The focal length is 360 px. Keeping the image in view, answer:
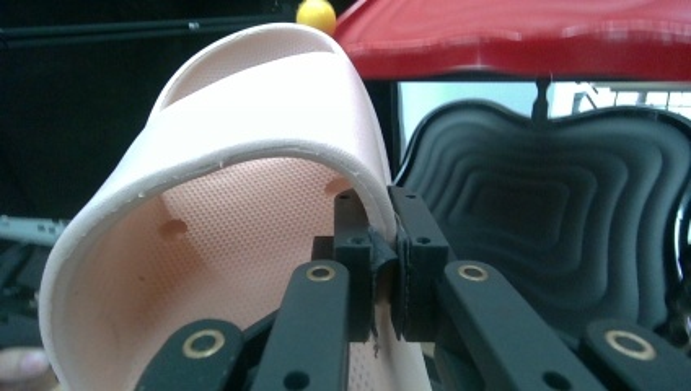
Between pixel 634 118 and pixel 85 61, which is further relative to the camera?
pixel 85 61

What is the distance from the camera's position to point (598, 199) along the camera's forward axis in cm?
32.8

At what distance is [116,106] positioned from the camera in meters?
1.015

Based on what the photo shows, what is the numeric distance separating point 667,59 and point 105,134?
121.3cm

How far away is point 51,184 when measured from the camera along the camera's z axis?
998 mm

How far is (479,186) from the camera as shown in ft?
1.310

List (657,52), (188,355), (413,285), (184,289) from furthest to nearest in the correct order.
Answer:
1. (657,52)
2. (184,289)
3. (413,285)
4. (188,355)

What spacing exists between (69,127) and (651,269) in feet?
4.100

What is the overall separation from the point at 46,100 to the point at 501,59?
114.3cm

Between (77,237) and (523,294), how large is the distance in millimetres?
317

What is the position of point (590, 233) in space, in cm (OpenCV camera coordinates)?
(22.1, 3.5, 31.5)

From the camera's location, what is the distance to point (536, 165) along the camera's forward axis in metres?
0.376

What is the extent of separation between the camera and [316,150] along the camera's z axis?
0.267ft

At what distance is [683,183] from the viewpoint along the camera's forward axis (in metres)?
0.304

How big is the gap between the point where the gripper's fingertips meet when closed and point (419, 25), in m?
0.189

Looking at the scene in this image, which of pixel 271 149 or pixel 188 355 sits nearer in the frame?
pixel 188 355

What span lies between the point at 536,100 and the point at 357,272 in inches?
16.81

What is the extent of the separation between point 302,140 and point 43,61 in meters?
1.153

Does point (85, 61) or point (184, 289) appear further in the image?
point (85, 61)

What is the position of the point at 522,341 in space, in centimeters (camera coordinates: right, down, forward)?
(2.6, 2.1, 5.1)

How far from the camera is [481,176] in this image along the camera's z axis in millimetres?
406

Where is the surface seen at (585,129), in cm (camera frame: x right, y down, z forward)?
(25.2, -6.9, 36.7)

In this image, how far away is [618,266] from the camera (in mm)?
290

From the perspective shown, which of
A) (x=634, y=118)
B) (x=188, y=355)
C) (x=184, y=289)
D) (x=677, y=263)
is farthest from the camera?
(x=634, y=118)

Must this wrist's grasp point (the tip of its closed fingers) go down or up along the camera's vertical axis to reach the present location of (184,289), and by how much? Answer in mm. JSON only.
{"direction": "down", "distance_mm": 30}

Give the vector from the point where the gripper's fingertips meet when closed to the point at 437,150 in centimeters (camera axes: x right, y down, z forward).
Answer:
(11.3, -6.5, 35.2)

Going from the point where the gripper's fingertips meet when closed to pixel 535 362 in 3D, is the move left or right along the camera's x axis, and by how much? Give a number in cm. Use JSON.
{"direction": "right", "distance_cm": 1.7}
